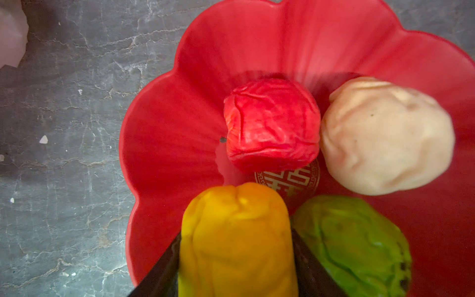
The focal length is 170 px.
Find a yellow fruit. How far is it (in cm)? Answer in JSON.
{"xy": [236, 218], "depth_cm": 7.2}
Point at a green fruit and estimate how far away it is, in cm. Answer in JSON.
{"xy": [352, 244], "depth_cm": 9.1}
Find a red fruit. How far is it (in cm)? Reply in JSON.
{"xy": [272, 125], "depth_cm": 9.8}
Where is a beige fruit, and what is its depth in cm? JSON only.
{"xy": [385, 136], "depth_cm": 9.2}
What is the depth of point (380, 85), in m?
0.106
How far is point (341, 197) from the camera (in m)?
0.112
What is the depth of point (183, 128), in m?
0.137
